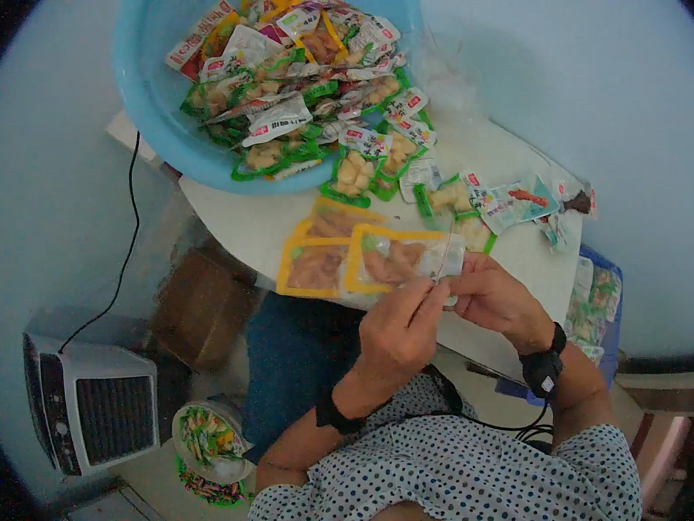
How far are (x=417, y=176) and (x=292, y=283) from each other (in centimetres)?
25.1

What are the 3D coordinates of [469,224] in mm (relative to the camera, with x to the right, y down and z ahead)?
(187, -54, 376)

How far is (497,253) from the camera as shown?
35.7cm

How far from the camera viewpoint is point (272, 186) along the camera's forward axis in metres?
0.38

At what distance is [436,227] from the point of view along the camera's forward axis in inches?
14.76

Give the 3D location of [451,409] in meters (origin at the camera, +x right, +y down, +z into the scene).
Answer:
(0.177, 0.261, 0.386)

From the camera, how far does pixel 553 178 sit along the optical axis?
0.39 meters

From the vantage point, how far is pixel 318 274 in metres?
0.34

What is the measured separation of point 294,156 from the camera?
1.066 ft

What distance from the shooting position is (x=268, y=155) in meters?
0.30

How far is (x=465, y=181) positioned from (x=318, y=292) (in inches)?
11.26

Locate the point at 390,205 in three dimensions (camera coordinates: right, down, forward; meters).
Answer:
(0.066, -0.084, 0.399)

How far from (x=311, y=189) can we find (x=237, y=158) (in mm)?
127

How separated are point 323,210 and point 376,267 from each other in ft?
0.43

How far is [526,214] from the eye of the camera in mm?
368

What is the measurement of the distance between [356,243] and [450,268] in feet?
0.38

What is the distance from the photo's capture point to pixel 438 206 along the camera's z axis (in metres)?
0.37
